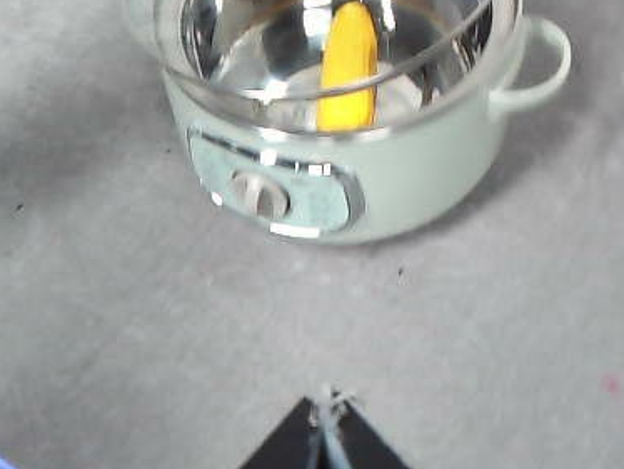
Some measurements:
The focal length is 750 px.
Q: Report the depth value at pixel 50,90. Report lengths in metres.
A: Around 0.649 m.
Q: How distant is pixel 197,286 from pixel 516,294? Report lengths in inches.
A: Around 8.9 in.
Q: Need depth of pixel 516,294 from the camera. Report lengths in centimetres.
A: Around 51.8 cm.
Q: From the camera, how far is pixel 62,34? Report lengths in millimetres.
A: Around 682 mm.
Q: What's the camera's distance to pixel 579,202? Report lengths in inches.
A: Around 21.7 in.
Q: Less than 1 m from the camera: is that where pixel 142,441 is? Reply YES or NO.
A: YES.
